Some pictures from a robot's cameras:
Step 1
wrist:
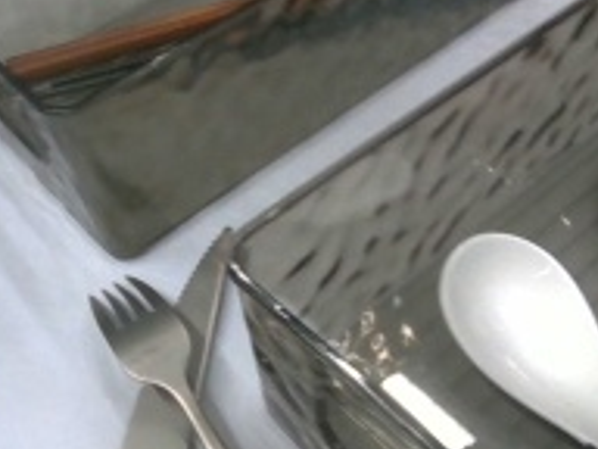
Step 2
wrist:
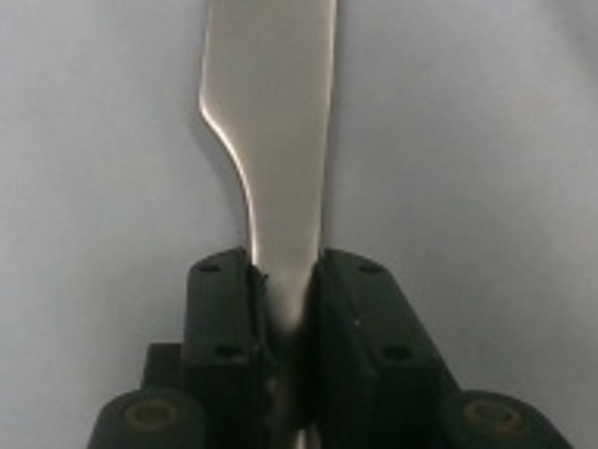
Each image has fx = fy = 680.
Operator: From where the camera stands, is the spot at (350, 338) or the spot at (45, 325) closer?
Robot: spot at (350, 338)
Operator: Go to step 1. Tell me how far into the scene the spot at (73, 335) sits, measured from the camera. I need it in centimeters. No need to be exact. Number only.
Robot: 24
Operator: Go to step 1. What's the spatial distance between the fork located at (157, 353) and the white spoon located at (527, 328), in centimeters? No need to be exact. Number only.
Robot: 11
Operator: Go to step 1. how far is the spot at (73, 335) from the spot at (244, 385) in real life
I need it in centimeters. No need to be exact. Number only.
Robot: 7
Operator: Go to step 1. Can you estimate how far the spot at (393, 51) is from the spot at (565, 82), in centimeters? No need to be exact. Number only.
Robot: 8
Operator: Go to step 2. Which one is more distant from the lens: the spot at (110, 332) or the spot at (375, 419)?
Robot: spot at (110, 332)
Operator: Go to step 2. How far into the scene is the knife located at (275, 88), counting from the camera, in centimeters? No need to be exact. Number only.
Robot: 9
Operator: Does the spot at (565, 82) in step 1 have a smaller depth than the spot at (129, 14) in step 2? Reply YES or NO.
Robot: NO
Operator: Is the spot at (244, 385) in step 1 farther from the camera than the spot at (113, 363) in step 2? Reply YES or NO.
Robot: YES
